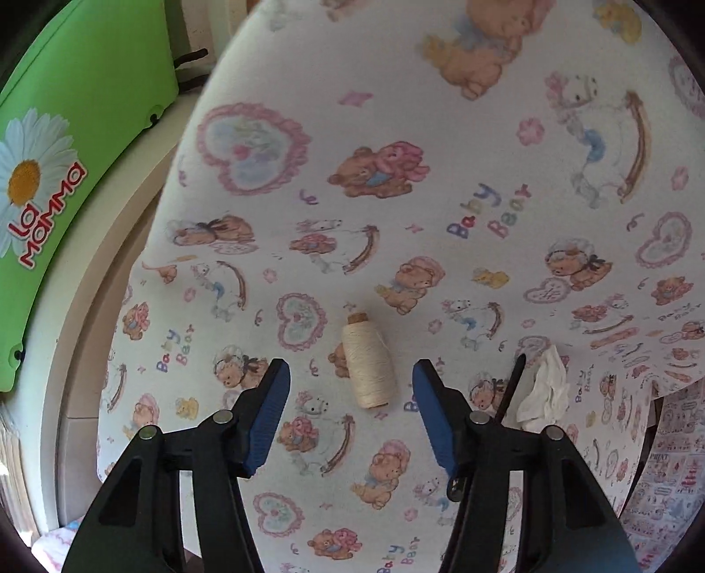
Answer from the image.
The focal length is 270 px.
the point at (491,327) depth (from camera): 15.9 cm
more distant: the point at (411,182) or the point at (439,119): The point at (411,182)
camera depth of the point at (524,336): 15.7 cm
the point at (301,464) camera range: 13.8 cm
